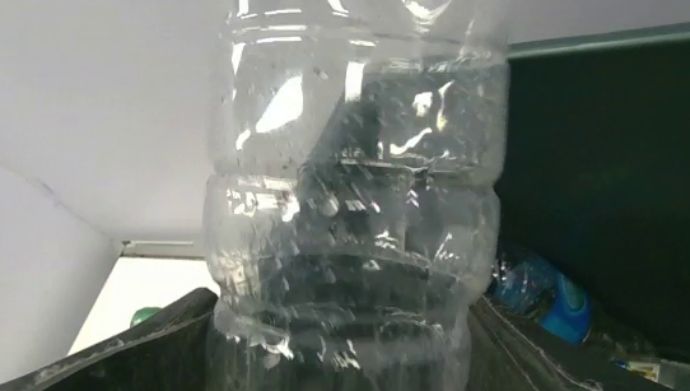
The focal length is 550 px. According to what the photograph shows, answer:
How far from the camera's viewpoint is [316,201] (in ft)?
0.396

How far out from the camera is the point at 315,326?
11.4cm

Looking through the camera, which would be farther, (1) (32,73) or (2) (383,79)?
(1) (32,73)

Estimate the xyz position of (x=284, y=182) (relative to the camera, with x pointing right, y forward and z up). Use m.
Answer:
(-0.013, 0.122, 0.003)

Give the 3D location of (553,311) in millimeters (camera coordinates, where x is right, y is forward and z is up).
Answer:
(143, 372, -80)

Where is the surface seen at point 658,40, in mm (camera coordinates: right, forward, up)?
(135, 237, 66)

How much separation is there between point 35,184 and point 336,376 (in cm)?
94.6

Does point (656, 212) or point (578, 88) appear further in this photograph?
point (656, 212)

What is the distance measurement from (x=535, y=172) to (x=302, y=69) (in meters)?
0.245

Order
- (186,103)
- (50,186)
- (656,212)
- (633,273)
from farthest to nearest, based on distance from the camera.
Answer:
(50,186) > (186,103) > (633,273) > (656,212)

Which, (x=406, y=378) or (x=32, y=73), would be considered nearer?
(x=406, y=378)

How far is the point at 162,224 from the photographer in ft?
2.964

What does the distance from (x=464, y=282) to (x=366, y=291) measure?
0.076 feet

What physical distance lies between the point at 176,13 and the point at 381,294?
1.481ft

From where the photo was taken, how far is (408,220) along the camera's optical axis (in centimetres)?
12.0

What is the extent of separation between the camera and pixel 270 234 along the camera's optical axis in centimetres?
12.0

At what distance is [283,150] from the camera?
12.4 centimetres

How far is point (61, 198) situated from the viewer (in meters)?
0.928

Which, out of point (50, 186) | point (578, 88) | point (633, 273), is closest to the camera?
point (578, 88)

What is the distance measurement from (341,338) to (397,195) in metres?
0.033

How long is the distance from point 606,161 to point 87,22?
1.591ft

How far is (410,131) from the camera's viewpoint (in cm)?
12.3

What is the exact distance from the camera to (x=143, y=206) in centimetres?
86.8
